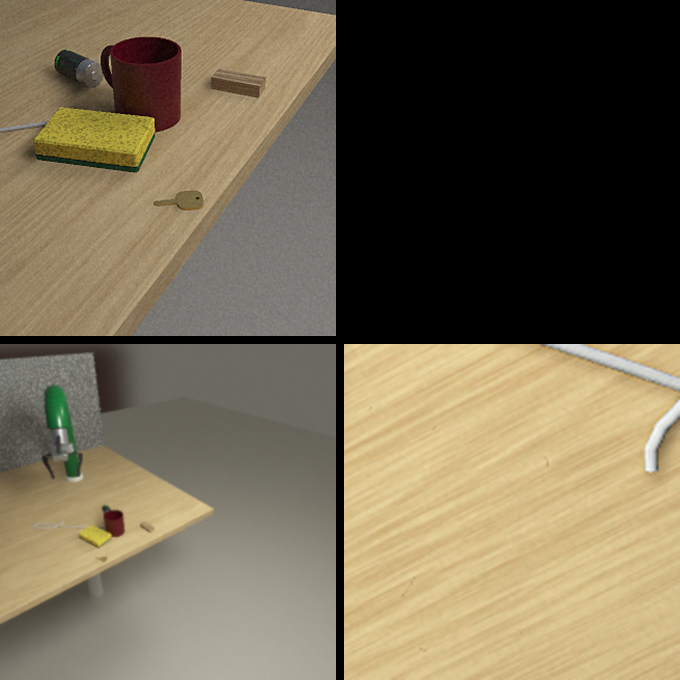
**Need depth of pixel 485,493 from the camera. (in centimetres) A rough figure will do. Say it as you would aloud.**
Thirty-three centimetres

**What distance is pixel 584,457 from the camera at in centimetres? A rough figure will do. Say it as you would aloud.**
Thirty-two centimetres

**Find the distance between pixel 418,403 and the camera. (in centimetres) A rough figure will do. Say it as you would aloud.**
Thirty-two centimetres

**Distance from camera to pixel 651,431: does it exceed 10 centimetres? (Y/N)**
Y

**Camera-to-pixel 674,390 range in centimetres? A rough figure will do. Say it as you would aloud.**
Thirty-two centimetres

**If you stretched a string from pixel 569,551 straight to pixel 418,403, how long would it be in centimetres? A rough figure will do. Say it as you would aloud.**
Nine centimetres

